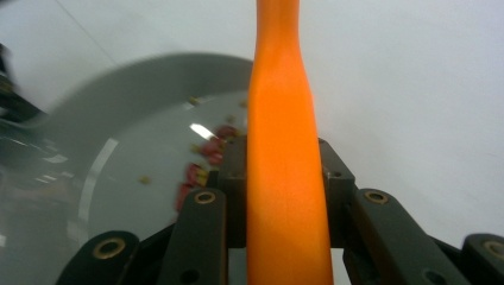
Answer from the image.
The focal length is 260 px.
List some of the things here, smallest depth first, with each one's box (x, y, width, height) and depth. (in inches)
- red food piece: [175, 183, 18, 28]; 6.3 in
- red food piece: [185, 164, 17, 22]; 6.5 in
- red food piece: [207, 152, 16, 14]; 6.6 in
- red food piece: [200, 138, 25, 18]; 6.8 in
- red food piece: [216, 125, 22, 14]; 7.0 in
- gray bowl: [0, 55, 252, 229]; 7.1 in

